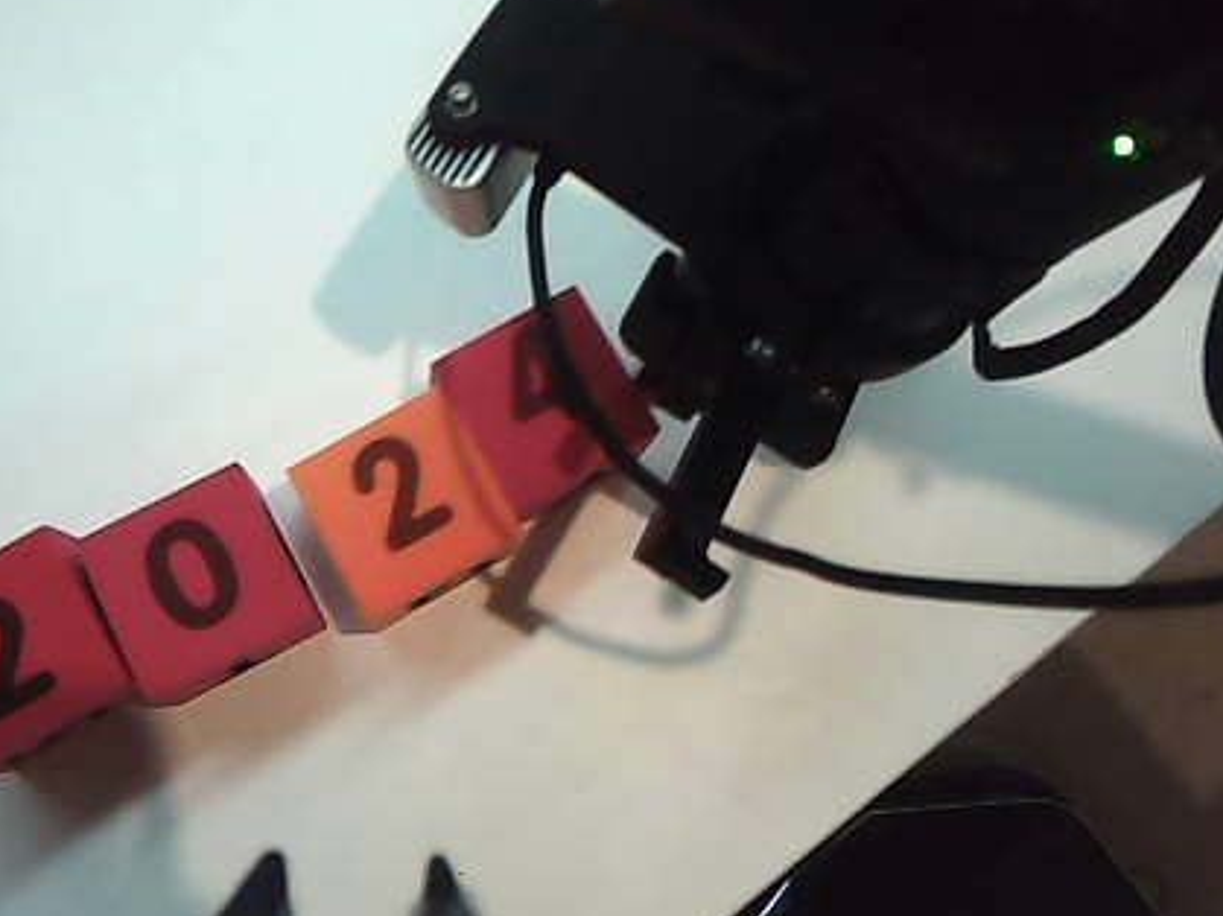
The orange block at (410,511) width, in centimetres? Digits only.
5.1
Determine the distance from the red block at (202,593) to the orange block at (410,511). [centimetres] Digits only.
6.2
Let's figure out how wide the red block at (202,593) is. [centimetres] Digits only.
5.2
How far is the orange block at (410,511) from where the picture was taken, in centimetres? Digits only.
37.7
